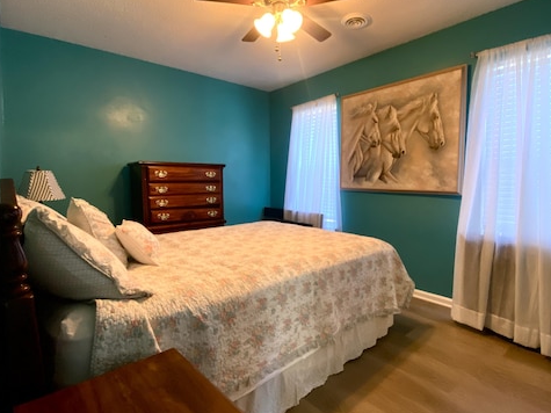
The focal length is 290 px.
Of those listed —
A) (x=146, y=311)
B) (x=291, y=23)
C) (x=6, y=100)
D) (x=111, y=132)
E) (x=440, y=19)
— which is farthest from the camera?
(x=111, y=132)

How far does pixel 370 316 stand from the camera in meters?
1.98

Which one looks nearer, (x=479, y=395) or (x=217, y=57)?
(x=479, y=395)

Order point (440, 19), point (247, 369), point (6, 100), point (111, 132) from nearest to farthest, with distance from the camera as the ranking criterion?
point (247, 369)
point (440, 19)
point (6, 100)
point (111, 132)

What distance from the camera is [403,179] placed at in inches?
111

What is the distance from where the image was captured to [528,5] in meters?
1.96

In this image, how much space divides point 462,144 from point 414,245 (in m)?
1.07

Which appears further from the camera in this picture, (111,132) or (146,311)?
(111,132)

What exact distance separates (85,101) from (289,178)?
8.05ft

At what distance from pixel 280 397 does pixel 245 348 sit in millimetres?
411

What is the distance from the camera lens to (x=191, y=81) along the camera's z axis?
367 cm

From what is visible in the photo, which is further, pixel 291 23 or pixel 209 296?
pixel 291 23

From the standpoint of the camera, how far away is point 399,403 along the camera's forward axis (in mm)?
1567

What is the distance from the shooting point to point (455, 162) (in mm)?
2425

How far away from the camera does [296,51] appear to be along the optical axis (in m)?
2.99

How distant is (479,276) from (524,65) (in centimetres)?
165

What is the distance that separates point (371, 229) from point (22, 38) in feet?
12.6

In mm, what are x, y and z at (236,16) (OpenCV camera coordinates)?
(-310, -1558, 2343)

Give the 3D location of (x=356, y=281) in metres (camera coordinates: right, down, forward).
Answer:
(0.55, 0.49, 1.88)

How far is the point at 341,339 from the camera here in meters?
1.84

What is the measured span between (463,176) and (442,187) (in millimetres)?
205

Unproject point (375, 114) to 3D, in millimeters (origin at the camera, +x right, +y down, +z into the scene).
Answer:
(1095, -1003, 3002)

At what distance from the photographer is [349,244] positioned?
80.2 inches
